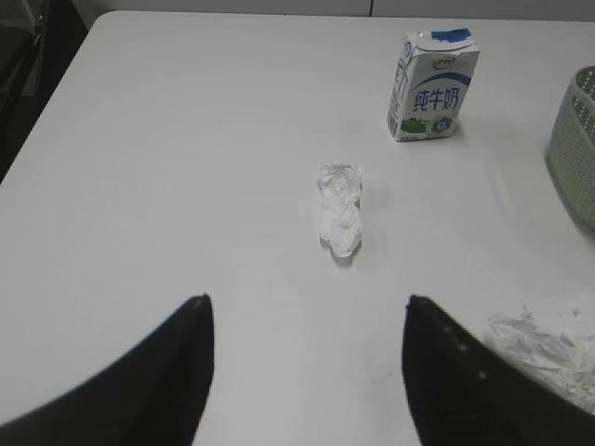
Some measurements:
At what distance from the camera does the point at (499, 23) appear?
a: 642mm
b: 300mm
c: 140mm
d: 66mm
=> a
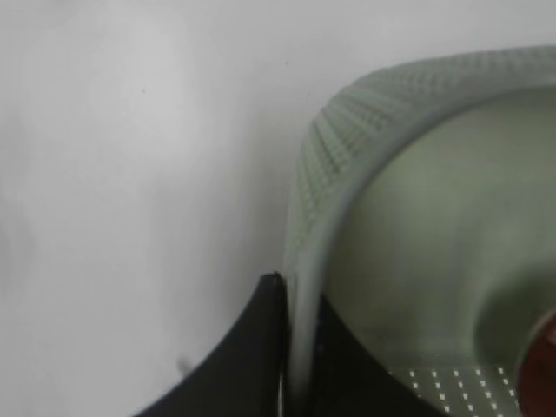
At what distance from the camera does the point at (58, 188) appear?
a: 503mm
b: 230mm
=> b
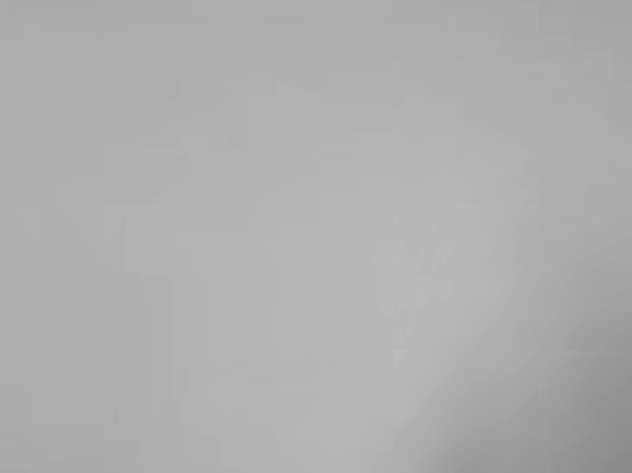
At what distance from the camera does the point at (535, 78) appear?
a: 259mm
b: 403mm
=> b
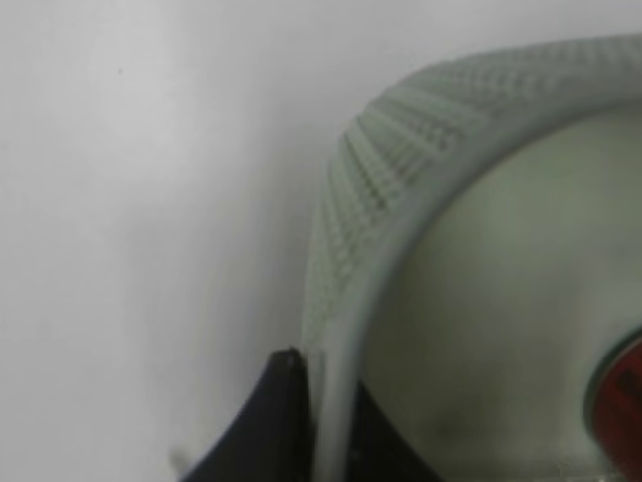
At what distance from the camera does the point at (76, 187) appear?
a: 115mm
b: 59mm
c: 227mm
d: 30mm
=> c
